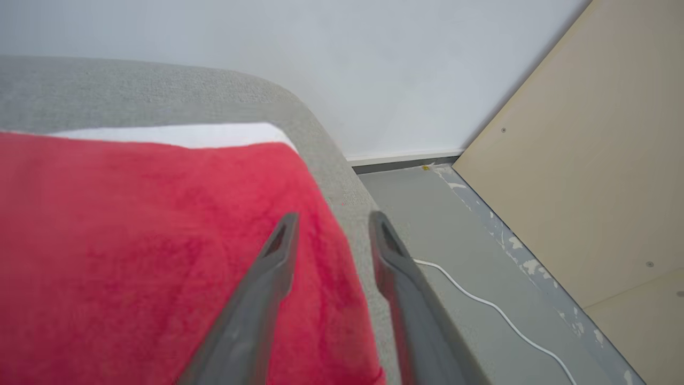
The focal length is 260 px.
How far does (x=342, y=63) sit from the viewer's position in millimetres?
451

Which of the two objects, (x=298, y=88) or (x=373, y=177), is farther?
(x=373, y=177)

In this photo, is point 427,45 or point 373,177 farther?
point 373,177

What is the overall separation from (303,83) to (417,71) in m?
0.250

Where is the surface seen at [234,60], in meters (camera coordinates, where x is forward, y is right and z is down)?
(0.371, -0.157, -0.220)

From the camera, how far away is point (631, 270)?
2.132ft

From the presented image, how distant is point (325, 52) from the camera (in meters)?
0.423

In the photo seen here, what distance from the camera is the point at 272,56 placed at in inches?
15.41

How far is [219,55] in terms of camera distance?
1.178 feet

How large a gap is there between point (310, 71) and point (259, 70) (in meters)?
0.084

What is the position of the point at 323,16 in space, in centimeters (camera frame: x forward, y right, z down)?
(38.3, -3.0, -29.2)

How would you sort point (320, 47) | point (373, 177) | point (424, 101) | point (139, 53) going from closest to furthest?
point (139, 53), point (320, 47), point (424, 101), point (373, 177)

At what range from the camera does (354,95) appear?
51.1 centimetres

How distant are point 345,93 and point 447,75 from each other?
256 mm

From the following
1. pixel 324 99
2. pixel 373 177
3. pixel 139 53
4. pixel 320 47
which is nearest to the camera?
pixel 139 53

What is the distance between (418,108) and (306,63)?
30.9 cm

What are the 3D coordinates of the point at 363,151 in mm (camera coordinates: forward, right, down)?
(645, 51, -150)

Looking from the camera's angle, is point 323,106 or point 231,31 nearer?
point 231,31

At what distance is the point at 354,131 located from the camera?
22.88 inches

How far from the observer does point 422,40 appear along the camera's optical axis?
0.486 meters

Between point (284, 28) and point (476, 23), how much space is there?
398 millimetres

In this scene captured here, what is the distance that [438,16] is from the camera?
46.2 cm

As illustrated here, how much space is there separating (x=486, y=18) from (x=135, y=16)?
0.603m
